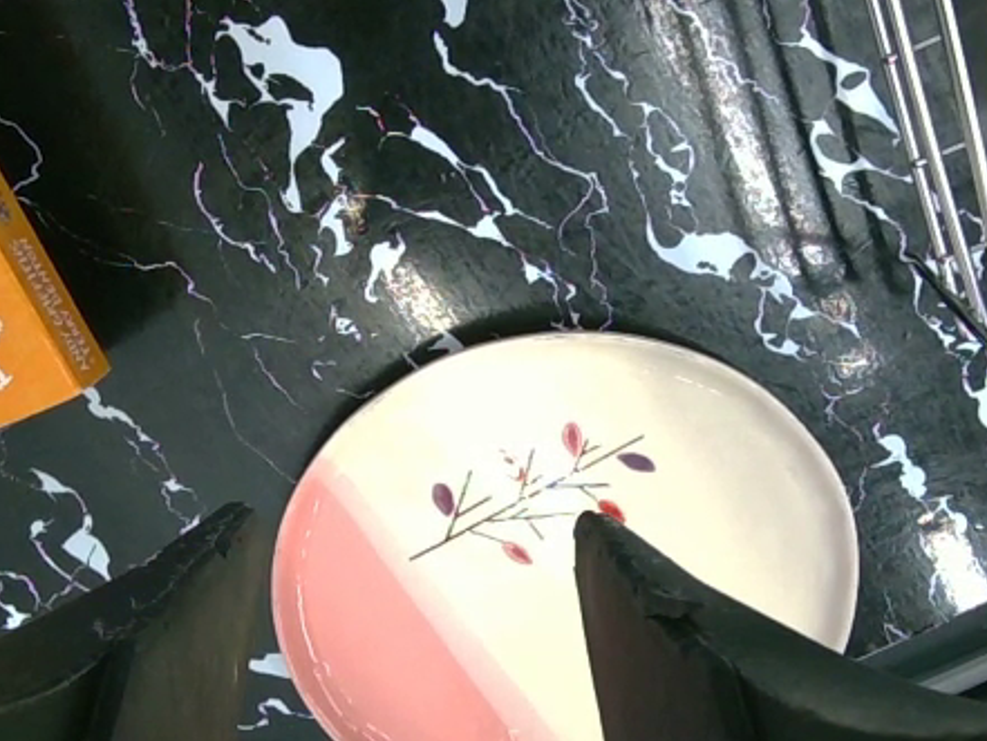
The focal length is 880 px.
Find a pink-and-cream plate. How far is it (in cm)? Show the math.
Position in the image: (426, 601)
Opposite edges: (330, 736), (771, 399)
Apparent size = √((771 - 330)² + (736 - 399)²) = 555 px
Actual size ≈ 20.5 cm
Distance from the camera = focal length · actual size / apparent size = 880 · 20.5 / 555 = 32.5 cm
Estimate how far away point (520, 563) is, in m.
0.314
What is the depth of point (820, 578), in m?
0.311
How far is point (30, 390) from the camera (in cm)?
24.0
